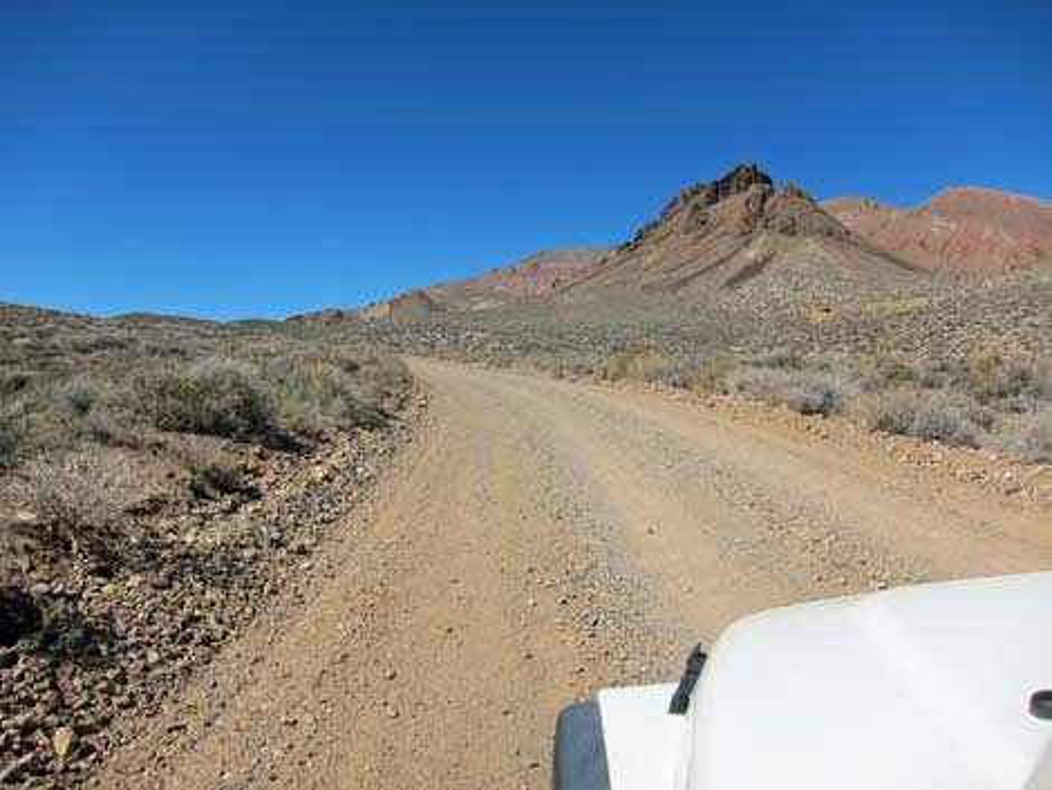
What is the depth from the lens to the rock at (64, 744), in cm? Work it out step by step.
Edges: (63, 726), (63, 758)
Physical size across the view: about 15.0 cm
Size in the image = 758 - 726 = 32 px
Focal length: about 660 px
Depth = focal length * physical size / size in the image = 660 * 15.0 / 32 = 309.4 cm
